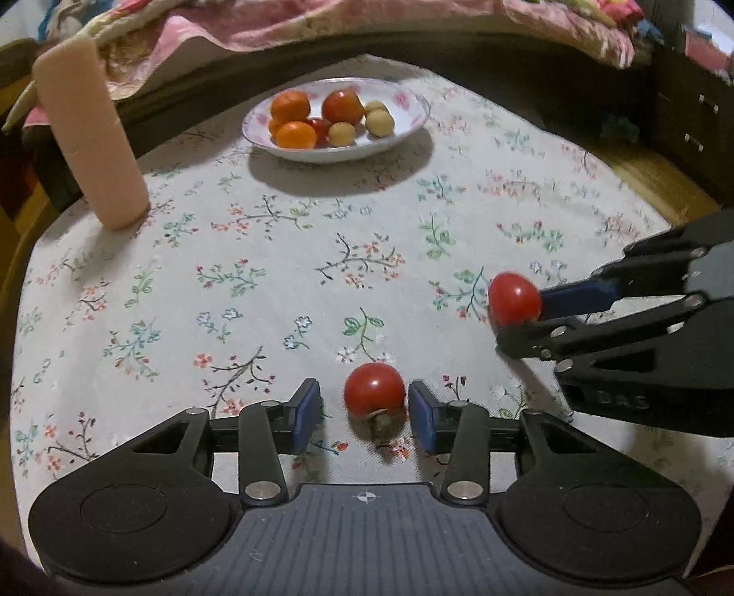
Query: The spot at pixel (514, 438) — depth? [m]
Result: I'd say 0.092 m.
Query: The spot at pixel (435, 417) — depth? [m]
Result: I'd say 0.106 m.
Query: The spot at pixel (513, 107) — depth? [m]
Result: I'd say 0.585 m.
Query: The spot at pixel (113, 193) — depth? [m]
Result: I'd say 0.229 m.
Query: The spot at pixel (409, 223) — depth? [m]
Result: I'd say 0.241 m.
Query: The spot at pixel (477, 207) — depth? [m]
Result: I'd say 0.250 m.
